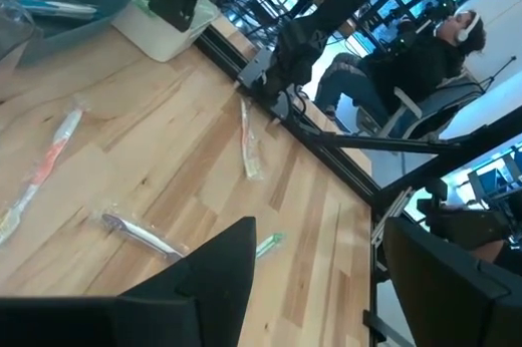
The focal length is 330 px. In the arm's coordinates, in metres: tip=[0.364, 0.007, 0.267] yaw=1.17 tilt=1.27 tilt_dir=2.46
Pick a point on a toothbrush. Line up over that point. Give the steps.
Toothbrush: pixel (7, 225)
Where the gripper would land: below the picture
Offset right in the picture: about -0.105 m
Offset up in the picture: about 0.102 m
Picture right, in the arm's axes = (cos(yaw), sin(yaw)) = (cos(1.17), sin(1.17)) = (0.390, 0.921)
Picture up, in the arm's axes = (-sin(yaw), cos(yaw)) = (-0.921, 0.390)
Move = offset right * picture right + offset up * picture up = -0.105 * (0.390, 0.921) + 0.102 * (-0.921, 0.390) = (-0.135, -0.057) m
Goal = tip + move = (0.364, 0.007) + (-0.135, -0.057) = (0.229, -0.050) m
Length of the move = sqrt((-0.135)^2 + (-0.057)^2) = 0.147 m
Lined up to begin with (within 0.02 m)? 0.147 >= 0.02, so no
